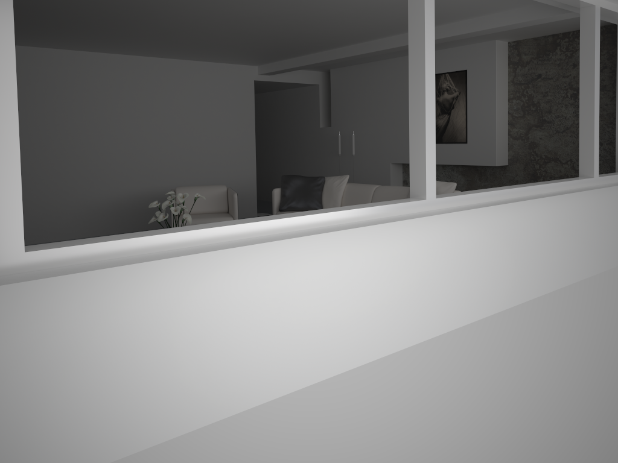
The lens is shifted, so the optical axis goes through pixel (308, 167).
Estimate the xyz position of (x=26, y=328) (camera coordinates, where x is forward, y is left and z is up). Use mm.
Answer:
(1885, 1001, -570)

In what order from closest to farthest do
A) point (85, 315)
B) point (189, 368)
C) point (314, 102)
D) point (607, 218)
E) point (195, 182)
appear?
point (85, 315) → point (189, 368) → point (607, 218) → point (195, 182) → point (314, 102)

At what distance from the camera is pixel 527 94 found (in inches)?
270

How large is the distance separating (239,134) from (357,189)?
9.58 feet

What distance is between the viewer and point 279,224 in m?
2.17

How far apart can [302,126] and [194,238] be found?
324 inches

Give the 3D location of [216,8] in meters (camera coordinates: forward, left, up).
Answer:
(4.95, 0.86, 1.49)

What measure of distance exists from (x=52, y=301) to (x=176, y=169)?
6.13m

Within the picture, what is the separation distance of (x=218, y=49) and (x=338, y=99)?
2770mm

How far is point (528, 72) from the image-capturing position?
682 cm

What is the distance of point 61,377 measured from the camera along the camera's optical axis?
1.96 m

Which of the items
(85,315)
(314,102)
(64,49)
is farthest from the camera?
(314,102)

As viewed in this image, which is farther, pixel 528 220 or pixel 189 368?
pixel 528 220

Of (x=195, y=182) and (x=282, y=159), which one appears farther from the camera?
(x=282, y=159)

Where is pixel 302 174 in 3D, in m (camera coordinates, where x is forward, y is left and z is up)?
(10.15, 0.12, -0.13)

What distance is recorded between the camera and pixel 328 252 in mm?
2762

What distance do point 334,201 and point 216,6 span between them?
8.98 feet

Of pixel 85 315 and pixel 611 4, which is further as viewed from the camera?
pixel 611 4

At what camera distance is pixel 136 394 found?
2143 millimetres

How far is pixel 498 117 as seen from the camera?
693 cm

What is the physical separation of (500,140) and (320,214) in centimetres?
529

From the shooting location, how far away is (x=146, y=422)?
7.13 feet

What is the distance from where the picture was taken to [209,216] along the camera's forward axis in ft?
20.6
